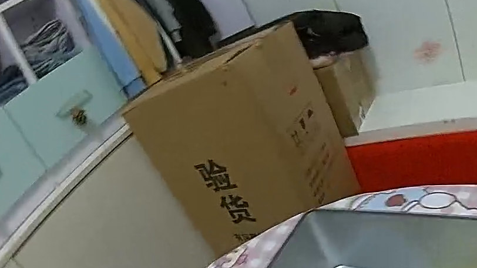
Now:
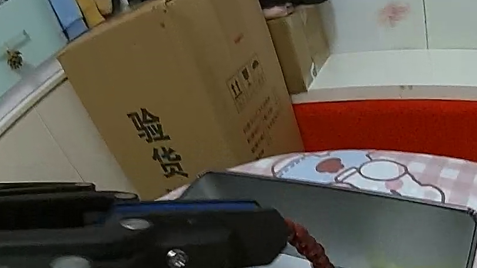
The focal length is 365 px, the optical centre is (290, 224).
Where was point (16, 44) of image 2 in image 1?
[79, 102]
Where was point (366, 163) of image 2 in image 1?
[424, 196]
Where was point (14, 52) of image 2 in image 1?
[78, 109]
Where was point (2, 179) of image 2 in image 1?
[77, 228]
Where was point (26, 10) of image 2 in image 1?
[84, 70]
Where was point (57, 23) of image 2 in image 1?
[116, 82]
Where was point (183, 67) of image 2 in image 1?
[247, 121]
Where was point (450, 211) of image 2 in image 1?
out of view
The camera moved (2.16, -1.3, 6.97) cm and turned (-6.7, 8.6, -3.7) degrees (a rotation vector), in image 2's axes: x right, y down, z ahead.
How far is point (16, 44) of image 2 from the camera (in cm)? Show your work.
In image 1: (79, 102)
Lens distortion: too large to triangulate
Estimated depth ≈ 68.6 cm
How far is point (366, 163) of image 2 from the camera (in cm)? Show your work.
In image 1: (424, 196)
Lens distortion: too large to triangulate
Estimated depth ≈ 25.9 cm
